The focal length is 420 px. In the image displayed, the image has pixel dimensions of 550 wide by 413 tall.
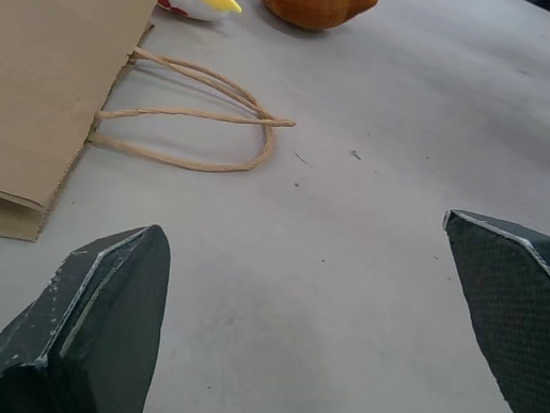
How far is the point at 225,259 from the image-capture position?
0.538 ft

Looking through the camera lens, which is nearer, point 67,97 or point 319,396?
point 319,396

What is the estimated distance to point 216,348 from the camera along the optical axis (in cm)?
13.9

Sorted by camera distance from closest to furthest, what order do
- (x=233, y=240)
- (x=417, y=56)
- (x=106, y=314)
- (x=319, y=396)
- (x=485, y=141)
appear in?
(x=106, y=314)
(x=319, y=396)
(x=233, y=240)
(x=485, y=141)
(x=417, y=56)

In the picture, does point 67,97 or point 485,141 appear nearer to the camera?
point 67,97

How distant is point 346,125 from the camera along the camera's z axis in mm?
255

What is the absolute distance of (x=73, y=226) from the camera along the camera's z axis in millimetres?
151

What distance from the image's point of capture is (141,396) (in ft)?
0.25

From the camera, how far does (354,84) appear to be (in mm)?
295

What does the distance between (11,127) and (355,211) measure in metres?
0.15

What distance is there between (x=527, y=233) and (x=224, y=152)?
15.0 cm

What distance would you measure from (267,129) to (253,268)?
0.292ft

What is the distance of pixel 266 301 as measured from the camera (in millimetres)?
156

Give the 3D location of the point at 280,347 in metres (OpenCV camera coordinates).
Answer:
(0.002, 0.049, 0.146)

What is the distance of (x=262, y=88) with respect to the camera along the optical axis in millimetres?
257

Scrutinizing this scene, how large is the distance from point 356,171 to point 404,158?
0.04 meters

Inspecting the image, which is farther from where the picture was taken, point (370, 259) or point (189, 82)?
point (189, 82)

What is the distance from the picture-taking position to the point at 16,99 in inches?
6.18

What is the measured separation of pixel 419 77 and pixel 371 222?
0.18m

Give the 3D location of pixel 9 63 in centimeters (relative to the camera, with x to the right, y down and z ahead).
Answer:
(-10.5, -5.7, 16.4)

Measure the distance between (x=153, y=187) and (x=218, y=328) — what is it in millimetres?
68

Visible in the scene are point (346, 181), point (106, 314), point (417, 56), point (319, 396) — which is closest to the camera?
point (106, 314)

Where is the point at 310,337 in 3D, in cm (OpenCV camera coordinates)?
(1.2, 4.7, 15.1)
